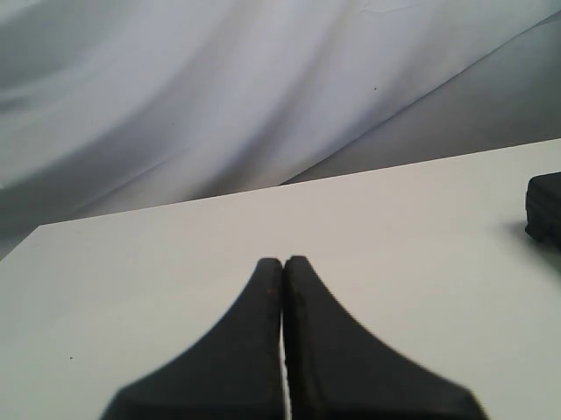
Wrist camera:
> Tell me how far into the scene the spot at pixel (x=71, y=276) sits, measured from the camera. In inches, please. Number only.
23.2
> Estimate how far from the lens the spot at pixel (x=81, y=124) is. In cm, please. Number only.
91.5
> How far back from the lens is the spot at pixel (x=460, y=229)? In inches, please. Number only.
19.6
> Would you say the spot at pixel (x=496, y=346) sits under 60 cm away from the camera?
yes
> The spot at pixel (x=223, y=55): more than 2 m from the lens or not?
no
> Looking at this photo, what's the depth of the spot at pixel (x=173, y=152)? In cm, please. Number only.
97.1
